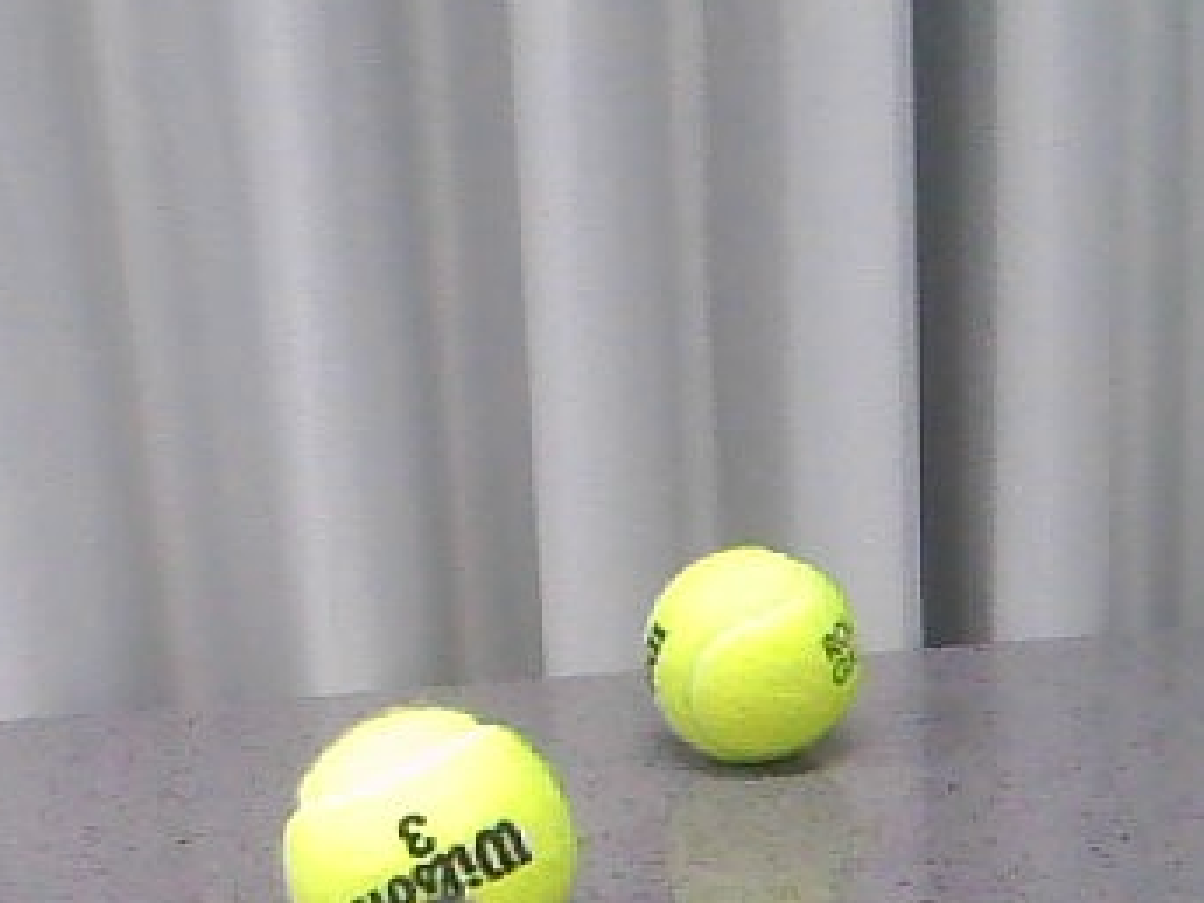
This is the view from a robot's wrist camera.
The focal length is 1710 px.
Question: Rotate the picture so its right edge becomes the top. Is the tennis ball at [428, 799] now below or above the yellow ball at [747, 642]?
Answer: below

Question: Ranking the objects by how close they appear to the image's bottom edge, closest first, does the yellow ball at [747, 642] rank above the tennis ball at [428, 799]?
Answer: no

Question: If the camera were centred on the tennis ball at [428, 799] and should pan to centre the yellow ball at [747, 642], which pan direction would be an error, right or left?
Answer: left

